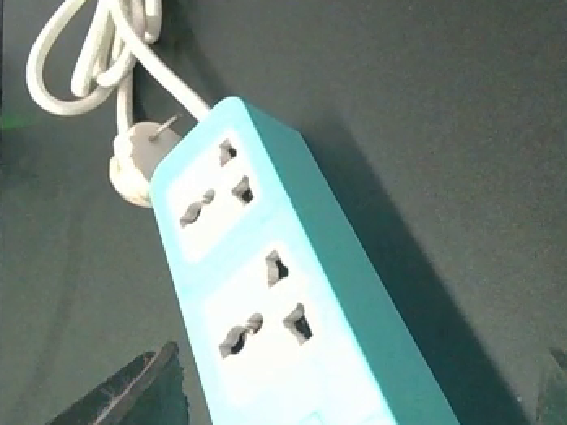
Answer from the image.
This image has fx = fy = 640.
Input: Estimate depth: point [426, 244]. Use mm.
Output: The camera is 179 millimeters from point [426, 244].
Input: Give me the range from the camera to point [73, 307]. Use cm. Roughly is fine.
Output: 29 centimeters.
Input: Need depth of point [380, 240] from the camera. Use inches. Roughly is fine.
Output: Depth: 7 inches.
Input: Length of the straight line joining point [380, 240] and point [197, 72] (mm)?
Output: ~139 millimeters
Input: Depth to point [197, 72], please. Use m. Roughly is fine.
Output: Maybe 0.29 meters.
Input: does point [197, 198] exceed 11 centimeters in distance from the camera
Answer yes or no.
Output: yes
